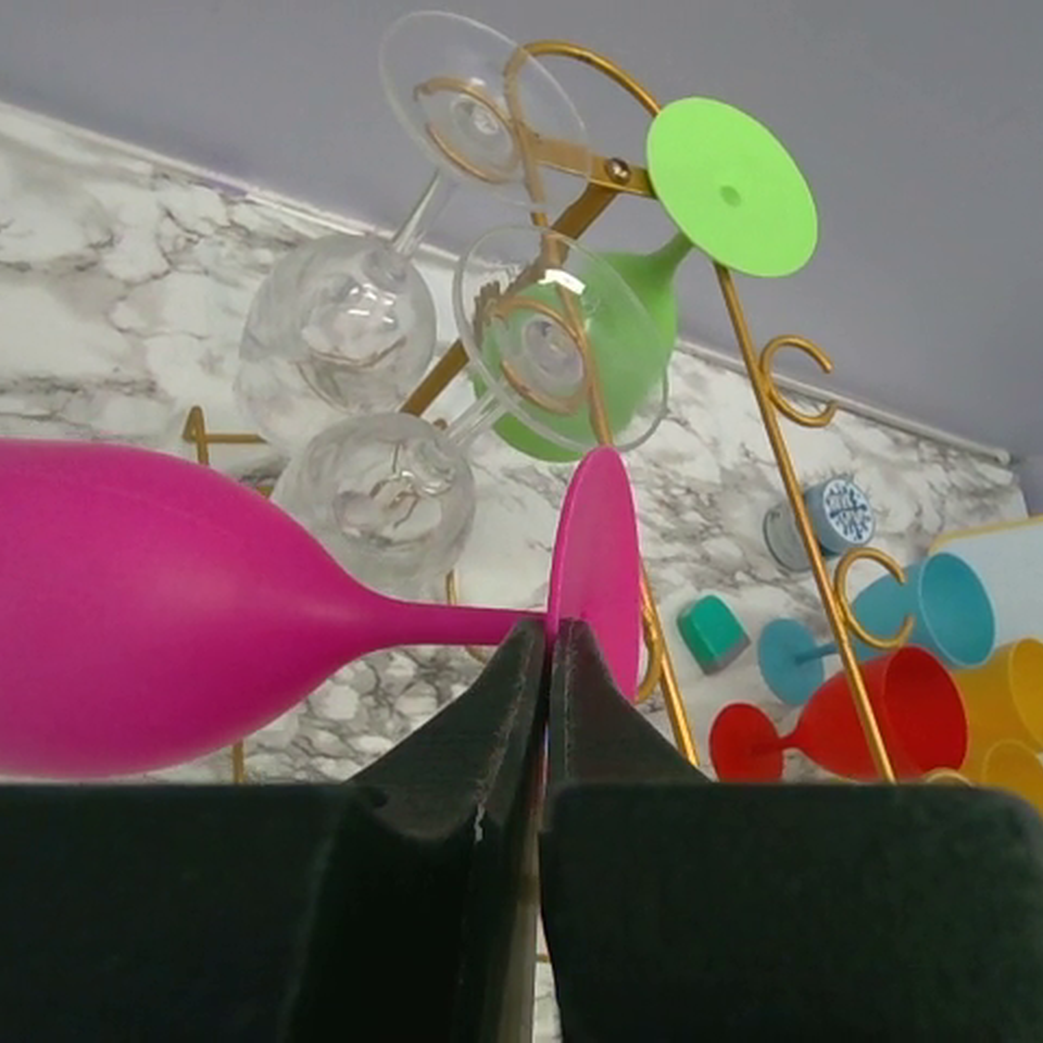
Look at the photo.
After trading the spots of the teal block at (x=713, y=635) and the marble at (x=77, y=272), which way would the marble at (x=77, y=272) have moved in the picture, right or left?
right

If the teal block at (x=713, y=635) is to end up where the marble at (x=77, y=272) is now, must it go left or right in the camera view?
left

